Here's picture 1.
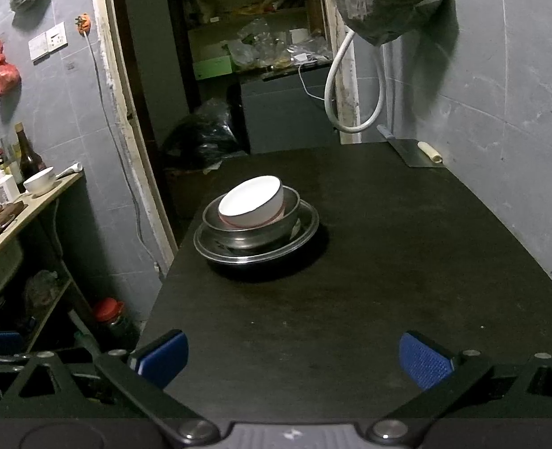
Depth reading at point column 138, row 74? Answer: ~105.4 centimeters
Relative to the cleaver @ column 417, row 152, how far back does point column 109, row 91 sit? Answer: ~27.7 centimeters
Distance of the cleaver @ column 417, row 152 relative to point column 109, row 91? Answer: ~96.0 centimeters
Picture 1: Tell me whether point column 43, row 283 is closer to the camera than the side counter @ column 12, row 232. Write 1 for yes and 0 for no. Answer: 0
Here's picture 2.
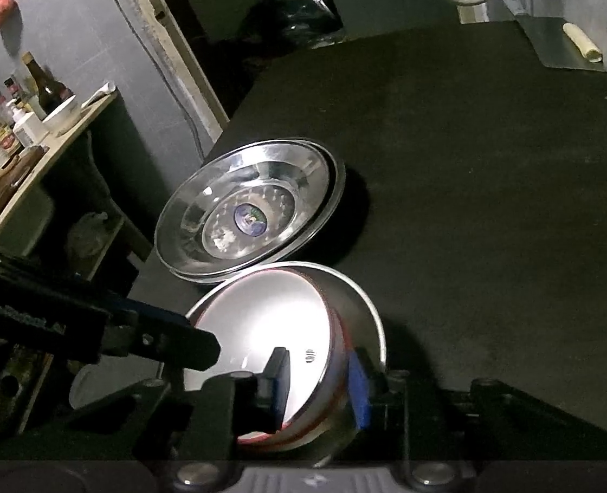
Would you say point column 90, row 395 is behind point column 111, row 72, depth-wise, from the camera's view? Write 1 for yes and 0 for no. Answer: 0
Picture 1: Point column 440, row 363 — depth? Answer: ~8.9 centimeters
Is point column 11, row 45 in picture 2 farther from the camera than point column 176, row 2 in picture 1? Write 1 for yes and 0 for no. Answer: 0
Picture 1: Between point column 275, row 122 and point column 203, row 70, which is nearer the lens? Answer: point column 275, row 122
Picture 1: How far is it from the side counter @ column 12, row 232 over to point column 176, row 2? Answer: ~182.6 centimeters
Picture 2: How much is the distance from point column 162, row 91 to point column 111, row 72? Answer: ~17.4 centimeters
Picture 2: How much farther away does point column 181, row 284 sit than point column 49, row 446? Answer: ~28.4 centimeters
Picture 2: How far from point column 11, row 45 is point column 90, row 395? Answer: ~128.6 centimeters
